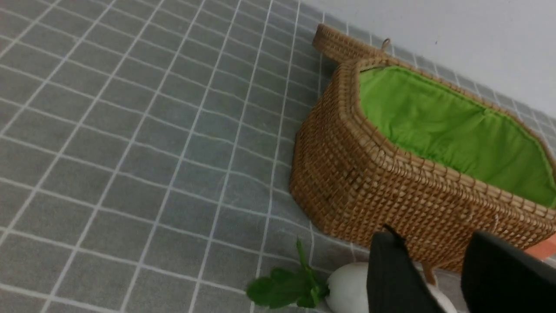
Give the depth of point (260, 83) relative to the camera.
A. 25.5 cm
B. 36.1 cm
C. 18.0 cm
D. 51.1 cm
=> D
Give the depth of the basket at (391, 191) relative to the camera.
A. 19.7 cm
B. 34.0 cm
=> B
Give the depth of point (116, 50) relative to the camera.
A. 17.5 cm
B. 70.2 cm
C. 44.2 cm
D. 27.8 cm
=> C
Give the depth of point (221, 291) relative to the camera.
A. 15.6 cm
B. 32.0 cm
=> B
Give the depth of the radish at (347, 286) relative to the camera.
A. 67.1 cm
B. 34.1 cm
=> B
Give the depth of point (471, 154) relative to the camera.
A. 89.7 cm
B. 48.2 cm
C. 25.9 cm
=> B
